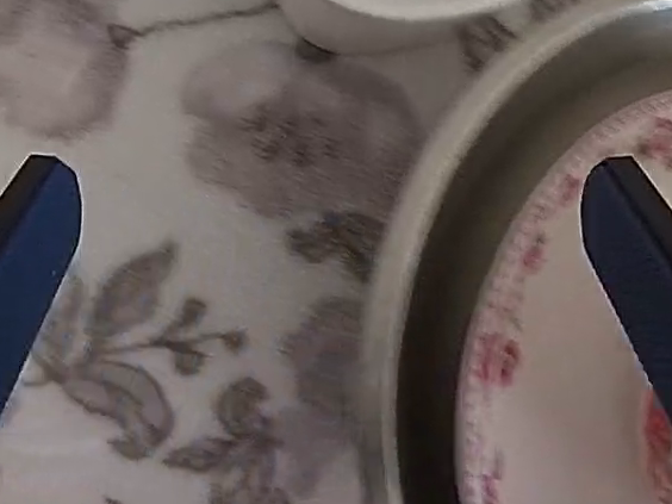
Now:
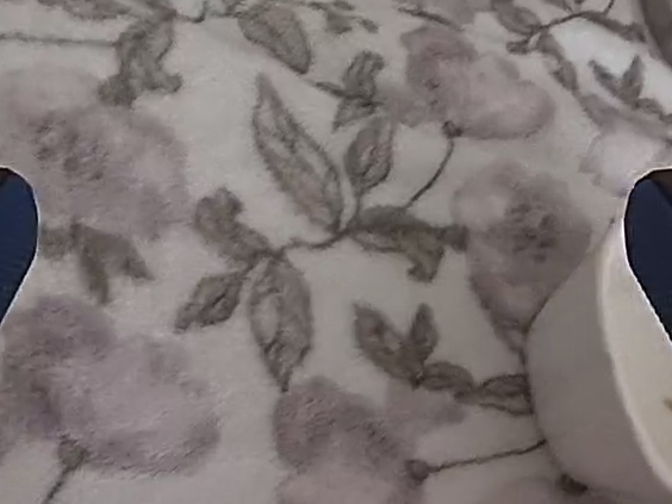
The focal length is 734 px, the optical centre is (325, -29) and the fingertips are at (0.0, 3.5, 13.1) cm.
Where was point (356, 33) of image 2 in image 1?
out of view
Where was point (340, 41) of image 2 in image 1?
out of view
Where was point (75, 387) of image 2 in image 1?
out of view
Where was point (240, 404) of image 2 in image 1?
out of view
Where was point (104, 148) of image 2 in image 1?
out of view
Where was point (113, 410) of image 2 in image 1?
out of view
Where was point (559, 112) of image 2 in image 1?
out of view
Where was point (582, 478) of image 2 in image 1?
[325, 43]
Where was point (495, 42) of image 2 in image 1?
out of view
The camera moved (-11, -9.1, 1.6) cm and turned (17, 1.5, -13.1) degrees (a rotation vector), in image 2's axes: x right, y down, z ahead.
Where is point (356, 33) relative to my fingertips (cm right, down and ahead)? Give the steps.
In image 1: out of view, so can't triangulate
Estimated depth ≈ 29.3 cm
Right of the camera = (x - centre x) × depth / focal length = (356 - 325) × 29.3 / 734 = 1.2 cm
Down from the camera = (y - centre y) × depth / focal length = (33 - (-29)) × 29.3 / 734 = 2.5 cm
From the fingertips = (right, down, depth) - fingertips = (1.2, 2.5, 29.3) - (0.0, 3.5, 13.1) = (1.2, -1.0, 16.2) cm
Between the fingers? no
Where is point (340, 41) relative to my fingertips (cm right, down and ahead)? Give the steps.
In image 1: out of view, so can't triangulate
Estimated depth ≈ 29.0 cm
Right of the camera = (x - centre x) × depth / focal length = (340 - 325) × 29.0 / 734 = 0.6 cm
Down from the camera = (y - centre y) × depth / focal length = (41 - (-29)) × 29.0 / 734 = 2.8 cm
From the fingertips = (right, down, depth) - fingertips = (0.6, 2.8, 29.0) - (0.0, 3.5, 13.1) = (0.6, -0.7, 15.9) cm
Between the fingers? no
